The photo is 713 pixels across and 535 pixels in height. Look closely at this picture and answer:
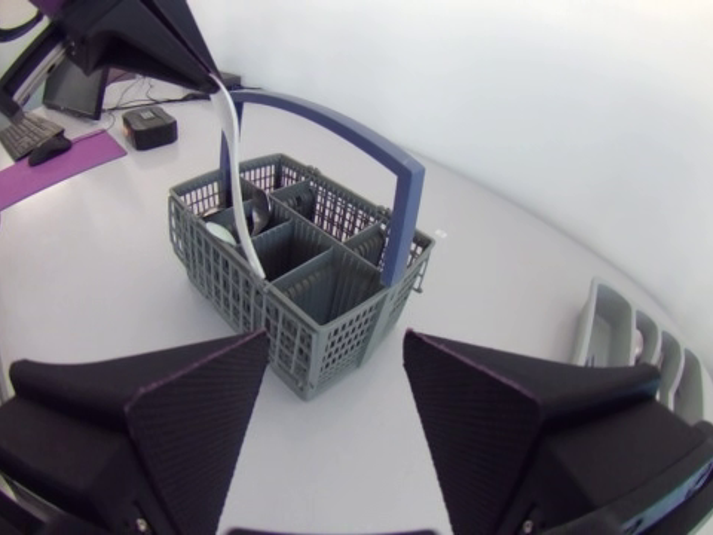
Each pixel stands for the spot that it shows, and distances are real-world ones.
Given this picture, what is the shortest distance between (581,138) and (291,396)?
678mm

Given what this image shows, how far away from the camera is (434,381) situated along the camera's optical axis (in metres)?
0.091

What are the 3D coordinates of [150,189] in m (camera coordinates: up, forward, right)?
(0.129, 0.484, -0.347)

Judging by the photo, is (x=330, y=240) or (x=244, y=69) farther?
(x=244, y=69)

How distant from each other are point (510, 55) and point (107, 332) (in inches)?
31.95

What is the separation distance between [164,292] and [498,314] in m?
0.413

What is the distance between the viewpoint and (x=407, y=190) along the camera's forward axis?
197 mm

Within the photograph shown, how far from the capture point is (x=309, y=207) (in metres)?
0.375

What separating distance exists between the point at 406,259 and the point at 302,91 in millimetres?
878

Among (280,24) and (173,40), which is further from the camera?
(280,24)

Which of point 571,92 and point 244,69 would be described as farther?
point 244,69

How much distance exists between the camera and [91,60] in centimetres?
9.8

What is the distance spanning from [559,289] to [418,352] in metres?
0.491

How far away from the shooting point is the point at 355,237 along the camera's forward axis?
0.970 feet

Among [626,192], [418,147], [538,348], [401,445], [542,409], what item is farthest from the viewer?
[418,147]

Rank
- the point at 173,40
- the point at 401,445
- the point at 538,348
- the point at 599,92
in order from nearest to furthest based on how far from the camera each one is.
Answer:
1. the point at 173,40
2. the point at 401,445
3. the point at 538,348
4. the point at 599,92

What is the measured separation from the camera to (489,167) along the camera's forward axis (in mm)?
693

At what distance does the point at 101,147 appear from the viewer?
57.3 cm

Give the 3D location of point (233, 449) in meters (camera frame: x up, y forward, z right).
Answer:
(-0.058, 0.090, -0.037)

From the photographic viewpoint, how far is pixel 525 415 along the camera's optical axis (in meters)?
0.052

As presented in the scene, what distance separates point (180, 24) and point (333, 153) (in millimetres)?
588

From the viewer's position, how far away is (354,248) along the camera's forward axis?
0.302 meters

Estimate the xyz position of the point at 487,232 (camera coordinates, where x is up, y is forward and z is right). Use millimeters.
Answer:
(60, 565, 233)
